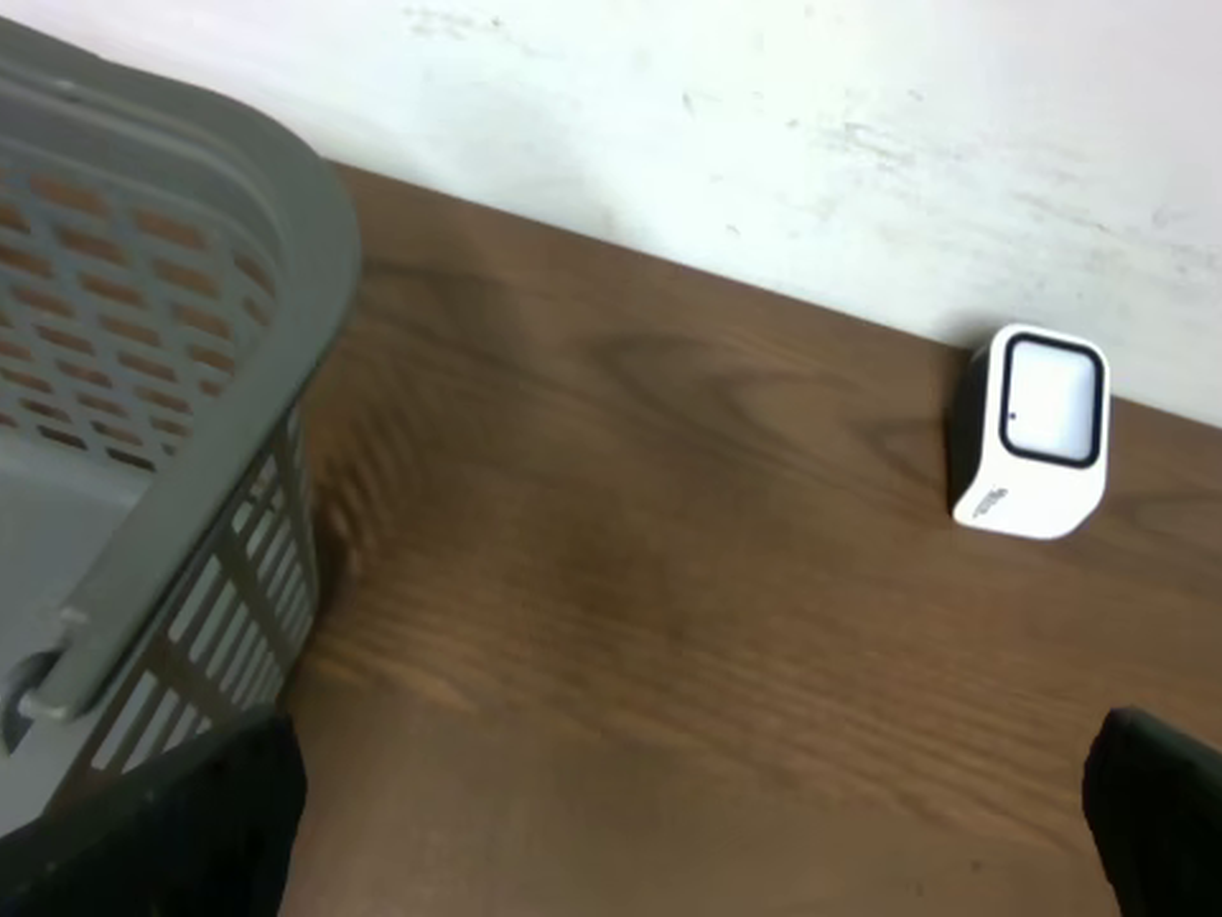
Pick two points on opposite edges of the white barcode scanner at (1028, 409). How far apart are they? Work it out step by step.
True span: about 14.0 cm
Endpoints: (1022, 535), (1033, 326)
Span in the image = sqrt((1033 - 1022)^2 + (535 - 326)^2) = 209 px
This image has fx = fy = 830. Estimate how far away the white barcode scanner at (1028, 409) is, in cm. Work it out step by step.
Depth = focal length * true span / span in the image = 830 * 14.0 / 209 = 55.6 cm
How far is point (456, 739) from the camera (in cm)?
43.7
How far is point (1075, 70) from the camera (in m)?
0.451
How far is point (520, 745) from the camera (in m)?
0.443
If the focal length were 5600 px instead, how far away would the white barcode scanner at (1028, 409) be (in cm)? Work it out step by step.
Depth = focal length * true span / span in the image = 5600 * 14.0 / 209 = 375.1 cm
